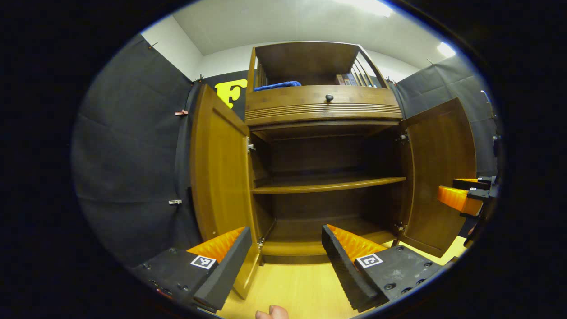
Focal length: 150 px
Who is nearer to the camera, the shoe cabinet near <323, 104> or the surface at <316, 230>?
the shoe cabinet near <323, 104>
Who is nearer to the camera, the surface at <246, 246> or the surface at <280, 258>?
the surface at <246, 246>
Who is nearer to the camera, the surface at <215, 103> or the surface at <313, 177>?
the surface at <215, 103>
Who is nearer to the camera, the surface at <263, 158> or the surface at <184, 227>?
the surface at <263, 158>
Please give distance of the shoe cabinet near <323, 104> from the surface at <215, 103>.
34.6 cm
